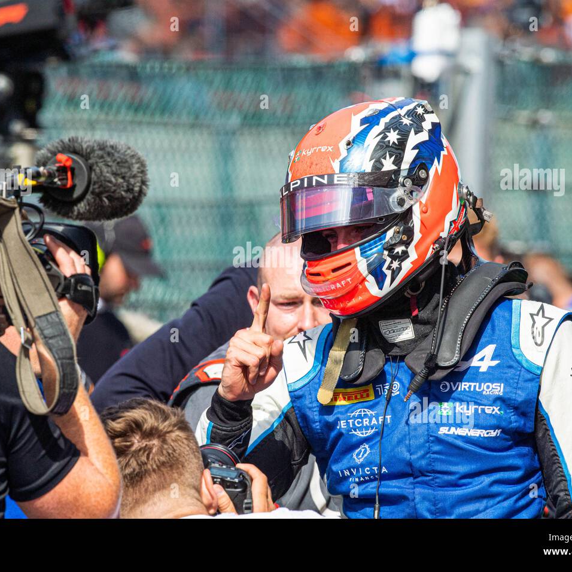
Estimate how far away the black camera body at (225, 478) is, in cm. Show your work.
Edges: (208, 444), (251, 513)
Real span: about 21.7 cm
Span in the image = sqrt((251 - 208)^2 + (513 - 444)^2) = 81 px
Focal length: about 940 px
Depth = focal length * real span / span in the image = 940 * 21.7 / 81 = 251.8 cm
